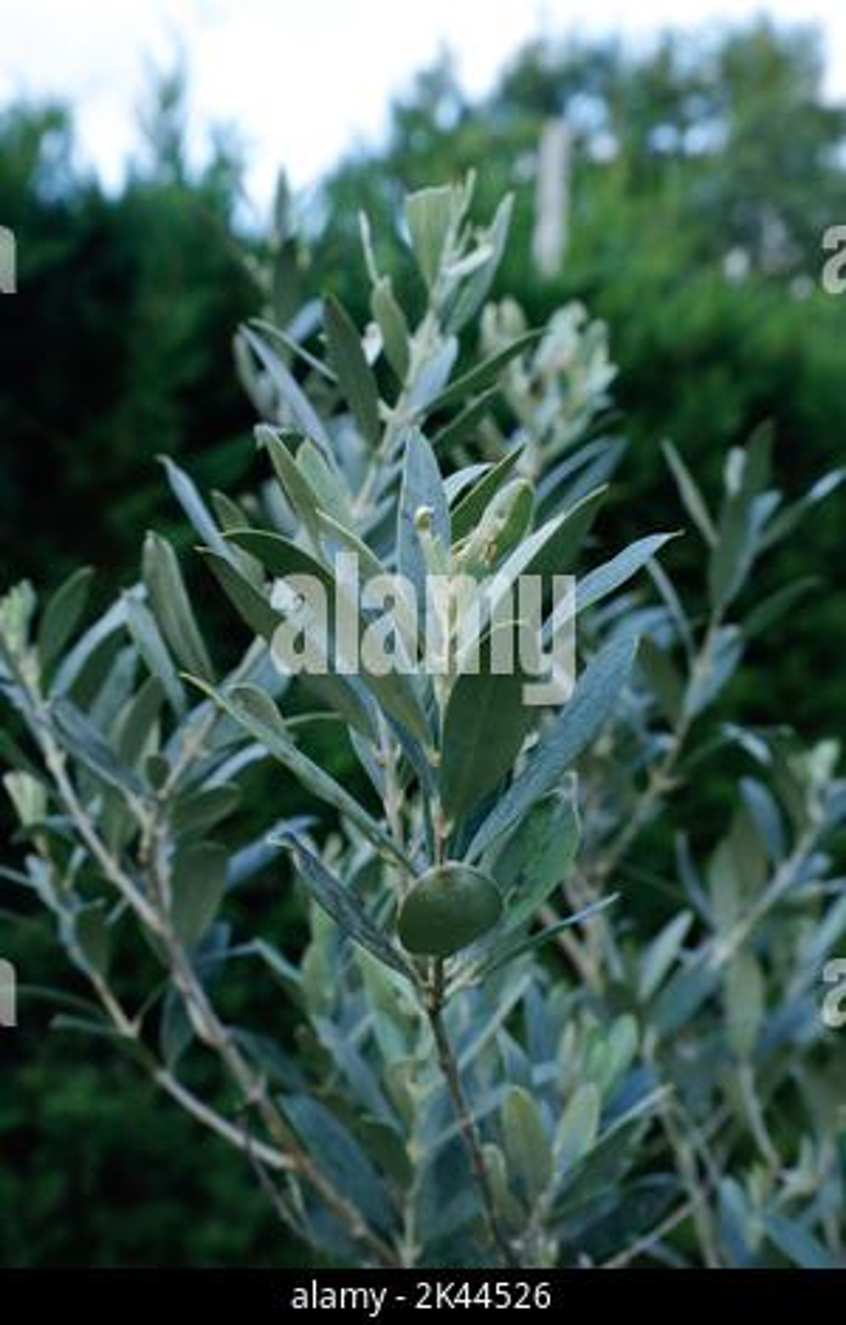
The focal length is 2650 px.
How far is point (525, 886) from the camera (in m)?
0.547
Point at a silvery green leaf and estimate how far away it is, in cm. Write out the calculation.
Location: (562, 742)
Edge pixels: (475, 858), (633, 641)
Size in the image = sqrt((633 - 475)^2 + (858 - 641)^2) = 268 px
True size ≈ 5.3 cm
Distance = focal length * true size / size in the image = 2650 * 5.3 / 268 = 52.4 cm
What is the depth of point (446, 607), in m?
0.505
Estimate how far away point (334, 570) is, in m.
0.508
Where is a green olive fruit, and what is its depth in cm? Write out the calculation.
Location: (449, 909)
Edge pixels: (401, 940), (492, 880)
Size in the image = sqrt((492 - 401)^2 + (940 - 880)^2) = 109 px
True size ≈ 2.0 cm
Distance = focal length * true size / size in the image = 2650 * 2.0 / 109 = 48.6 cm
